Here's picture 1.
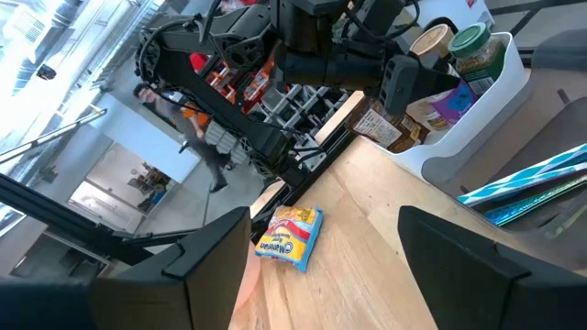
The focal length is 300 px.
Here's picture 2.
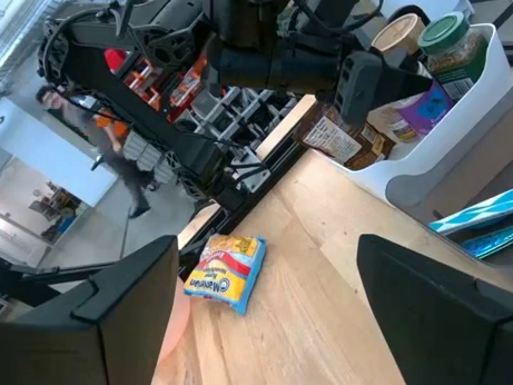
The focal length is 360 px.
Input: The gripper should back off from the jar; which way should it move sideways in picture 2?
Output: Left
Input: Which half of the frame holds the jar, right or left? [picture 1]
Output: Right
